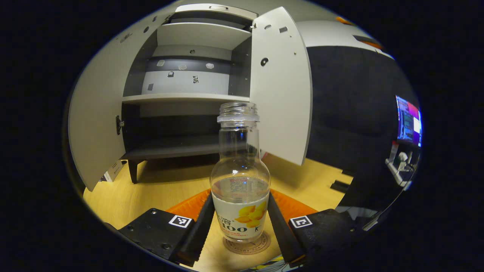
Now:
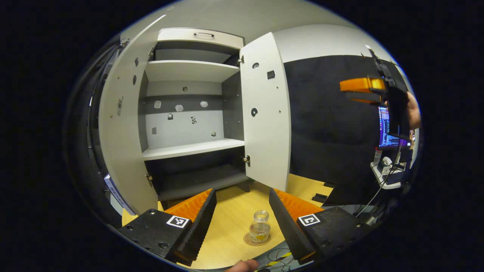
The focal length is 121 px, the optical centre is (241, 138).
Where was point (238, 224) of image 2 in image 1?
hidden
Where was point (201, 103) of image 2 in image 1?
[207, 65]
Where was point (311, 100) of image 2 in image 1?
[327, 84]
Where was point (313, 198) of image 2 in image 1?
[332, 185]
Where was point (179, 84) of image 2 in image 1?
[187, 47]
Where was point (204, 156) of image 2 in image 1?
[200, 120]
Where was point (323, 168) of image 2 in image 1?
[335, 160]
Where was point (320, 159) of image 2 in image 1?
[334, 148]
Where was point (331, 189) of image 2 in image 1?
[351, 178]
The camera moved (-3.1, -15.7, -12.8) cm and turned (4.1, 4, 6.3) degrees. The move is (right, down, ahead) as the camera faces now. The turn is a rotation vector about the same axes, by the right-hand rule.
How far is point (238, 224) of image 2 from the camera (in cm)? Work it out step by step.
In image 1: hidden, so can't triangulate
Depth by eye ≈ 35.9 cm
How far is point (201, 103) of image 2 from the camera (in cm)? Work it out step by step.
In image 1: (207, 65)
Lens distortion: too large to triangulate
Depth by eye ≈ 68.9 cm
